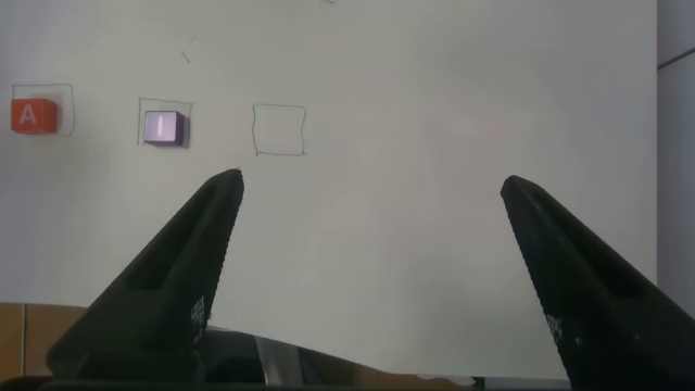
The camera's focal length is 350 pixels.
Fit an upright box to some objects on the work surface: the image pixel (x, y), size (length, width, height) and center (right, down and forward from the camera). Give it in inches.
purple cube: [162, 128], [1.3, 1.2, 0.6], [-6.7, -2.4, 12.9] in

